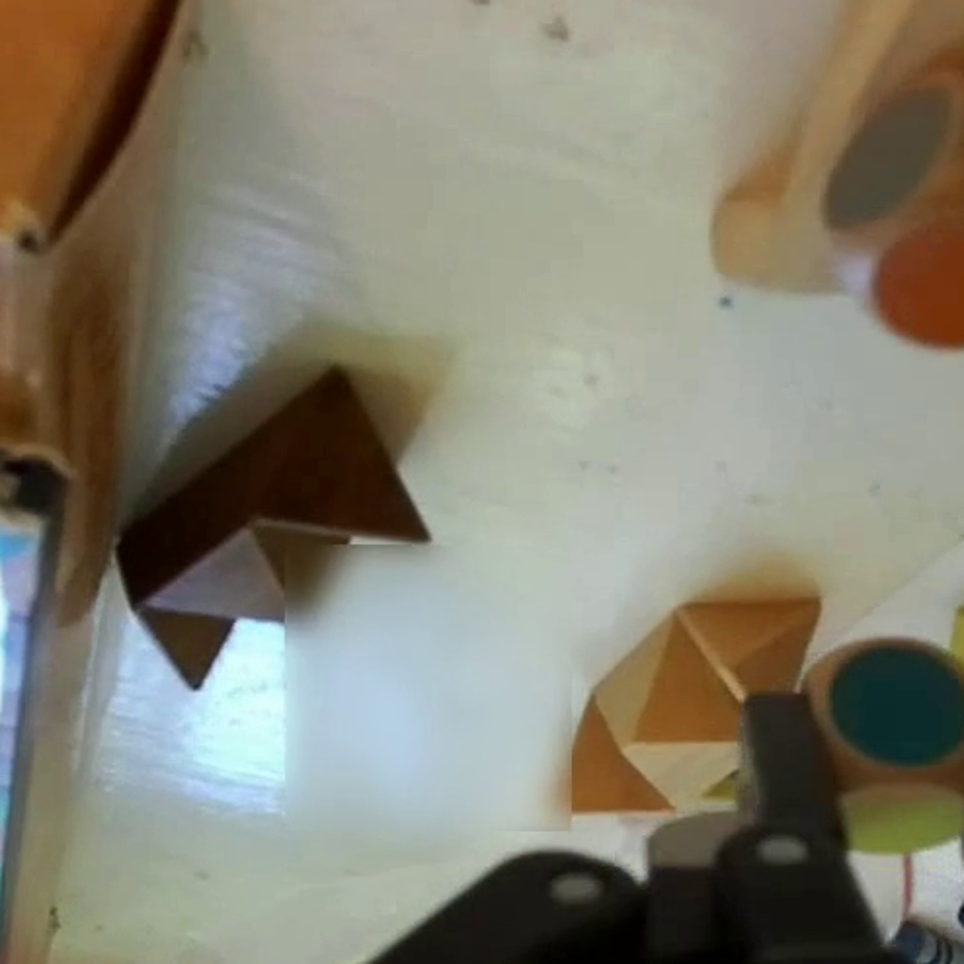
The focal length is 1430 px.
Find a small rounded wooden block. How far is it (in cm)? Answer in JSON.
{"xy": [896, 697], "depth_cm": 15.9}
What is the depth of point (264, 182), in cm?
18.1
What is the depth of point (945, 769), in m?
0.154
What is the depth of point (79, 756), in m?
0.306
